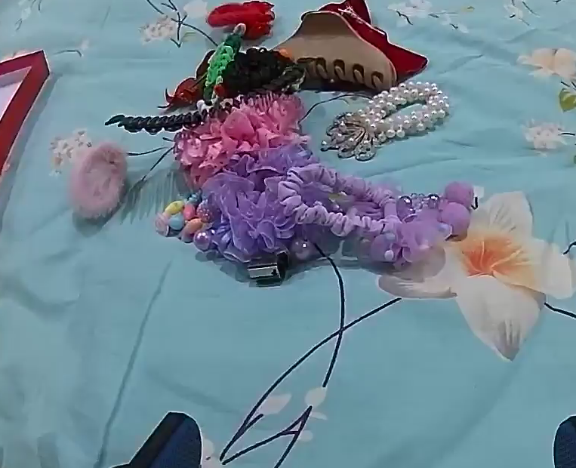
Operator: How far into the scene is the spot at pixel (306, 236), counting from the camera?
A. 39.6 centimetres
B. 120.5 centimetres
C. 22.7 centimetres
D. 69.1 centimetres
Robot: C
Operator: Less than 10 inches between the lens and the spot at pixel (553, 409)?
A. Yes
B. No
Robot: A
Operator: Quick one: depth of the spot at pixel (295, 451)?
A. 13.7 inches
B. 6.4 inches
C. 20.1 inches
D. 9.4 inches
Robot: B
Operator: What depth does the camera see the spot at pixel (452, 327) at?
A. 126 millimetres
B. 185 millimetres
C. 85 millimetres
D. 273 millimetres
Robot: B
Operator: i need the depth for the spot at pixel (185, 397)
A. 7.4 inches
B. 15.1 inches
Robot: A
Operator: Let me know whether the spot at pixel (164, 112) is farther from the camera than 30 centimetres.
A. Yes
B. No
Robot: A
